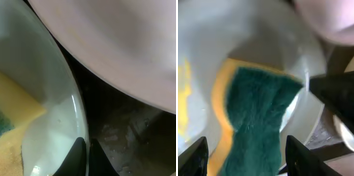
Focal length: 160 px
**Question:** Is the sponge located at (255, 112) less than 2 cm from where the fingers end?
**Answer:** No

